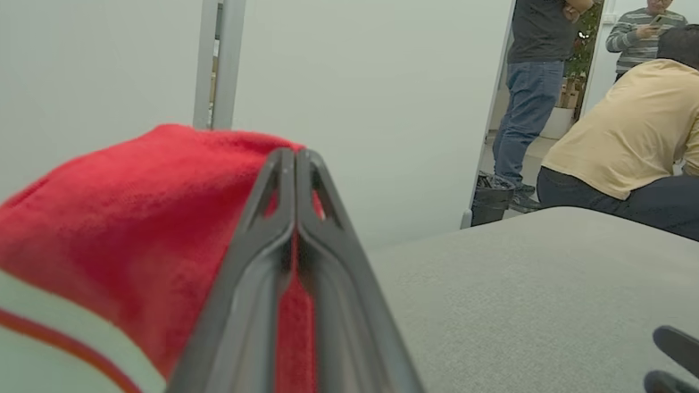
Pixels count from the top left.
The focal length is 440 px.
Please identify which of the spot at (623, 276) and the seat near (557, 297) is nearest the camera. The seat near (557, 297) is in front.
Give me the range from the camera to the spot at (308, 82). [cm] 89.5 cm, roughly.
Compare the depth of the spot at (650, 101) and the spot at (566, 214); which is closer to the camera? The spot at (566, 214), it seems.
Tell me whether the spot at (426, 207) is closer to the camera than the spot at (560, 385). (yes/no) no
